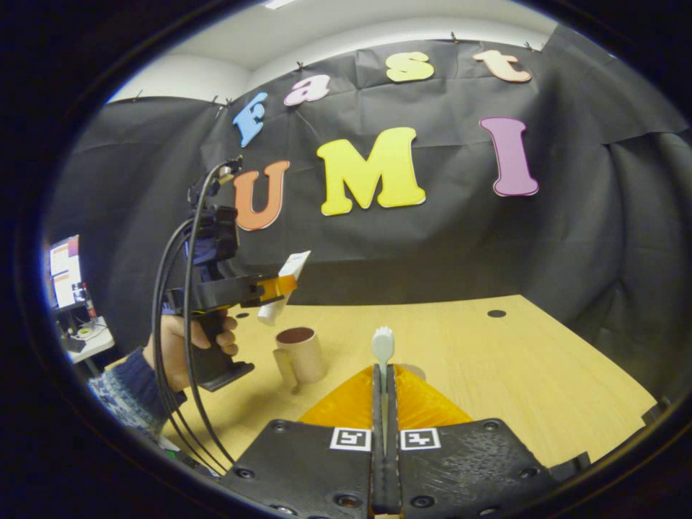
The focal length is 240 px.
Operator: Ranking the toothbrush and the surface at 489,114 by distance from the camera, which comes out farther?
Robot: The surface at 489,114
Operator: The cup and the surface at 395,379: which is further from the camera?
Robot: The cup
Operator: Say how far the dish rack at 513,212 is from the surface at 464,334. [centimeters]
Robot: Not in frame
